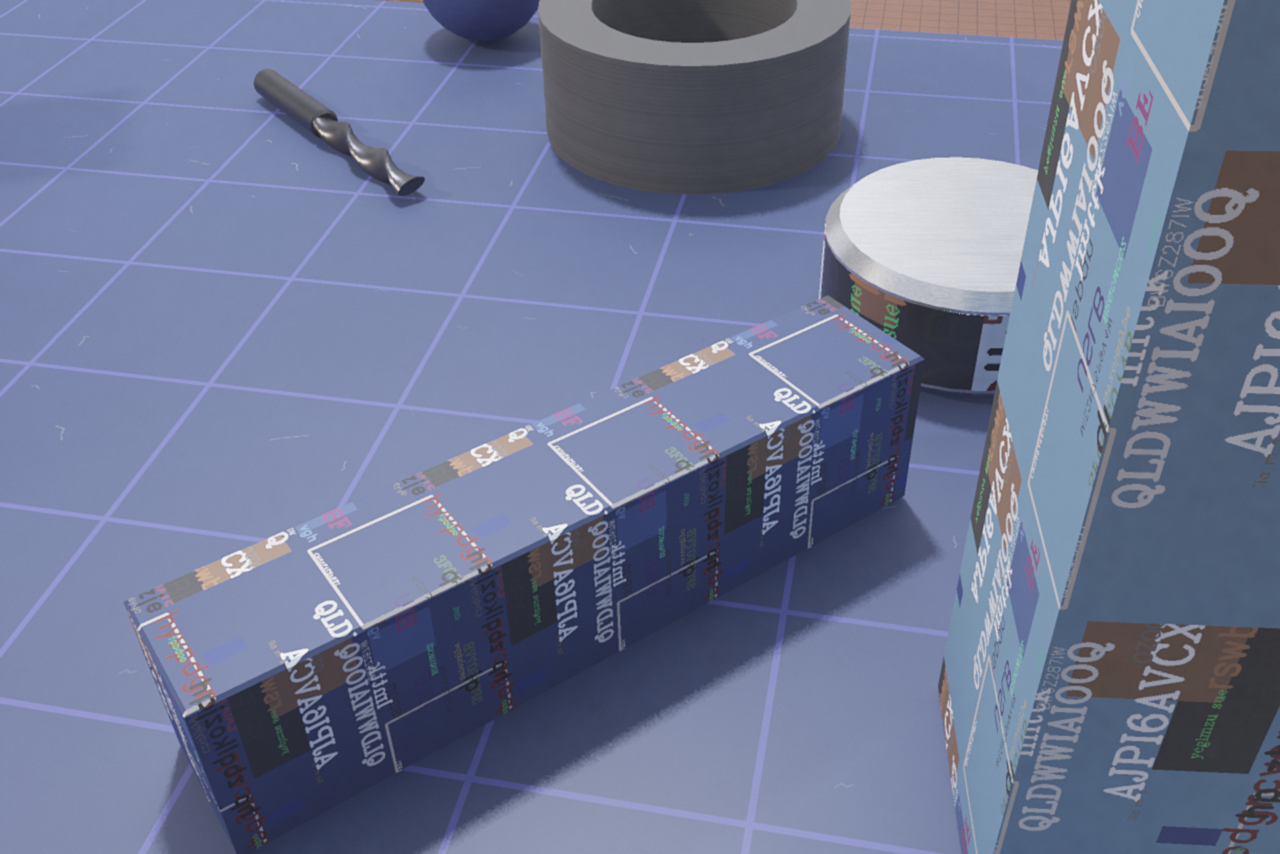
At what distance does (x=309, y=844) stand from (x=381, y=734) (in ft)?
0.083

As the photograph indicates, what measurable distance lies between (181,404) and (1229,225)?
29.8 centimetres

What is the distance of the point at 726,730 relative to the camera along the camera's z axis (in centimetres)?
27.2

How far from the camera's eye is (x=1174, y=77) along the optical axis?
0.139 metres

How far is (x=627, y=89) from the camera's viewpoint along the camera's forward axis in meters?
0.436

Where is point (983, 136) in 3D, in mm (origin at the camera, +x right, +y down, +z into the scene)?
(131, -111, 486)

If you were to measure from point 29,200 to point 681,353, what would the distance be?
25.5cm

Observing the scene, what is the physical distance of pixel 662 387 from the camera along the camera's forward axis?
292 millimetres

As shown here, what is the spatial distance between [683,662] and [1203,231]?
0.171 meters

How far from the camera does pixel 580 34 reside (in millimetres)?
448

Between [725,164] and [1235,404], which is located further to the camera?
[725,164]

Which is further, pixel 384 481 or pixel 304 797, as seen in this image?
pixel 384 481

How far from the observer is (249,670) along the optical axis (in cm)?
22.9

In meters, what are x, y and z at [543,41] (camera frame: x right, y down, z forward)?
(-0.035, -0.140, 0.461)

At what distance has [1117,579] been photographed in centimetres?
17.6

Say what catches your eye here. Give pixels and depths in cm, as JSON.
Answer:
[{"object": "box", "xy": [520, 564], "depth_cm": 25.3}]

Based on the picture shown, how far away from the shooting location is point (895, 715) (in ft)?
0.898

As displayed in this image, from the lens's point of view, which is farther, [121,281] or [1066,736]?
[121,281]
